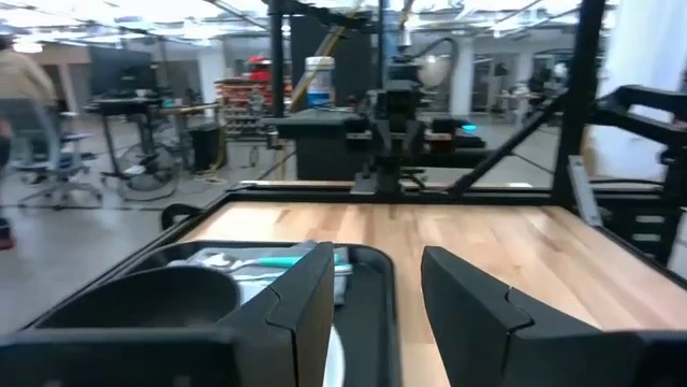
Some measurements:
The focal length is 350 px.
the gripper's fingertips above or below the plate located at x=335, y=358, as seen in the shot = above
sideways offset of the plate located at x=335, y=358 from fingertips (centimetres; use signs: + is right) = -2
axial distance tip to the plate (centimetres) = 11
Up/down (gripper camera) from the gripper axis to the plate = down
